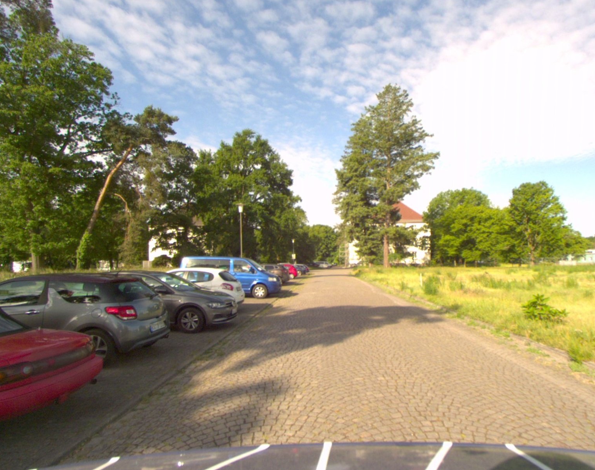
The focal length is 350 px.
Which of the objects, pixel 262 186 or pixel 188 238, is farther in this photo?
pixel 262 186

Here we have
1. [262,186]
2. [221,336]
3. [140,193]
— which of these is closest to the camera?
[221,336]

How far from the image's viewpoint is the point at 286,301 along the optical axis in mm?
15830

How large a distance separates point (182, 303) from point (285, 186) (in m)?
65.4

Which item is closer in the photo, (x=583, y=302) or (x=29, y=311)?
(x=29, y=311)

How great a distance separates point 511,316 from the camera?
8.15 meters

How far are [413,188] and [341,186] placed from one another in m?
12.3

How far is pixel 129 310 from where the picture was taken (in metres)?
5.93

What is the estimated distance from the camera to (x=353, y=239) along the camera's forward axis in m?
58.8

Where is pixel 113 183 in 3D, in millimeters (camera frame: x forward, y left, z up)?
(42640, 20398, 5559)

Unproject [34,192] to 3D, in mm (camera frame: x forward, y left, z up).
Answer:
(41428, 27919, 4343)

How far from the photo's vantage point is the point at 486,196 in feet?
248

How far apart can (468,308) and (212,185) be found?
59.2m

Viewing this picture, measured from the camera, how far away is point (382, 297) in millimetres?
16332

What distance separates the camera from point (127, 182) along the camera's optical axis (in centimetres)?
4343

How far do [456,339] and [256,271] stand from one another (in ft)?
35.3

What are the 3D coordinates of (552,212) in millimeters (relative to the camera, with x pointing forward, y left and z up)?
(40813, -31159, 2759)

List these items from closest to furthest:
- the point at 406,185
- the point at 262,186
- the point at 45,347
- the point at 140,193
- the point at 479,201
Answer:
the point at 45,347, the point at 140,193, the point at 406,185, the point at 262,186, the point at 479,201

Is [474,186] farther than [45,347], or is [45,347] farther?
[474,186]

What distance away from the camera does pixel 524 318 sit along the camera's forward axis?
23.1 ft

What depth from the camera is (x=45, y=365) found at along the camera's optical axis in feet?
11.6

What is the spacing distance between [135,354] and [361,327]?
5227 millimetres

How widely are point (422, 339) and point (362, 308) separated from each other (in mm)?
5185
